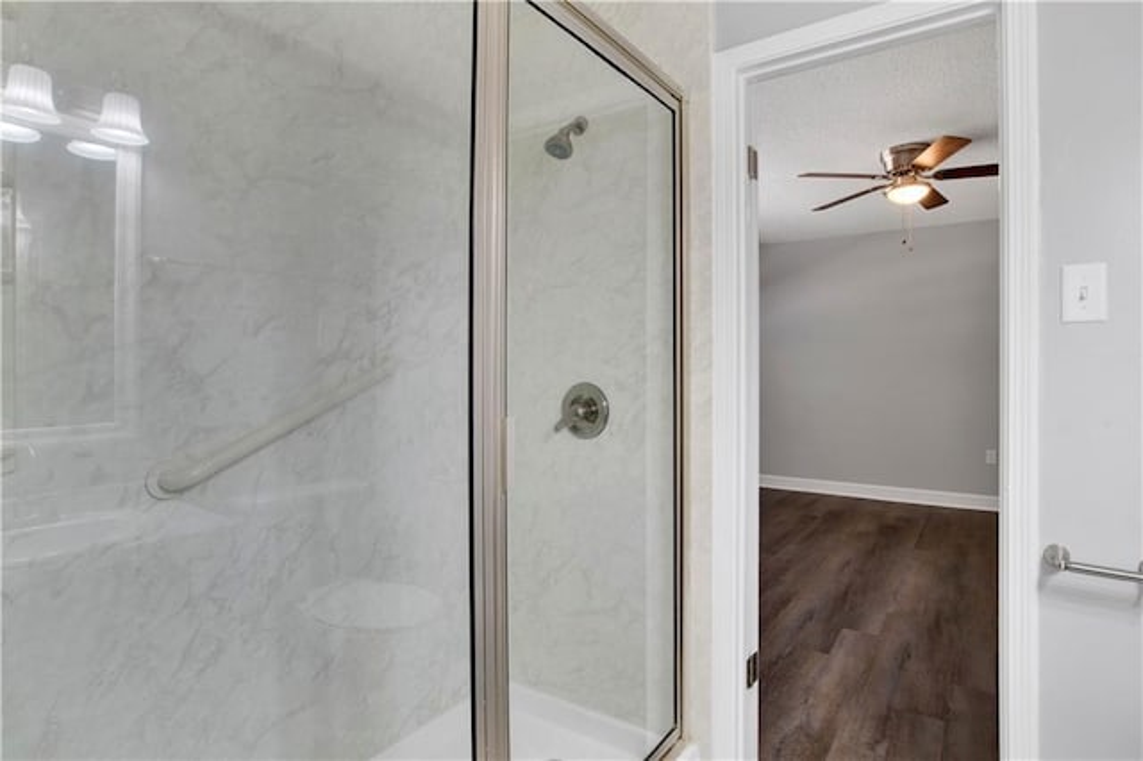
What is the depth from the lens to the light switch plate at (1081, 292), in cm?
128.0
